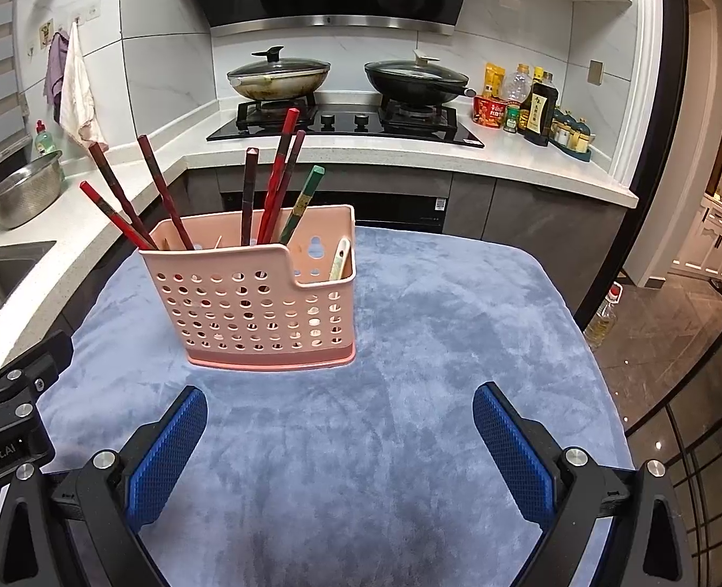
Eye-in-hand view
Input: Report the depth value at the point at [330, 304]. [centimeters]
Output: Approximately 27.9 cm.
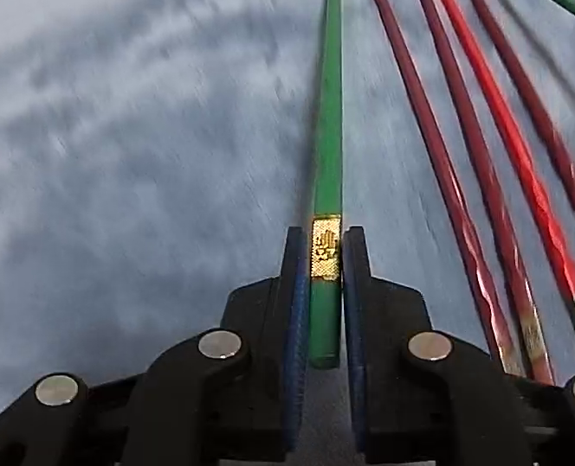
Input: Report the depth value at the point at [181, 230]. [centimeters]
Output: Approximately 19.3 cm.
